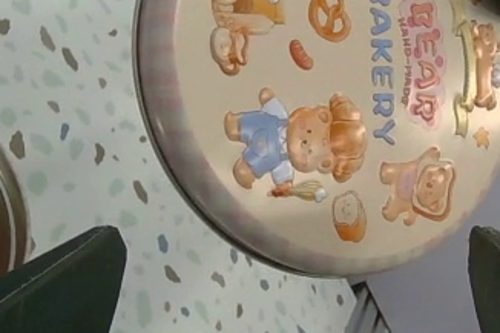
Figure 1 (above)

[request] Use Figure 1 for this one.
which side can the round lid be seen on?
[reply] right
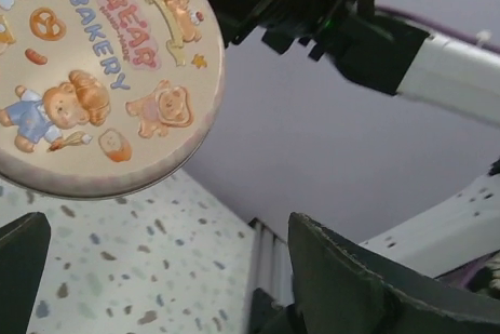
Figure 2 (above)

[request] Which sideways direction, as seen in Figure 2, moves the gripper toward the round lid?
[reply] left
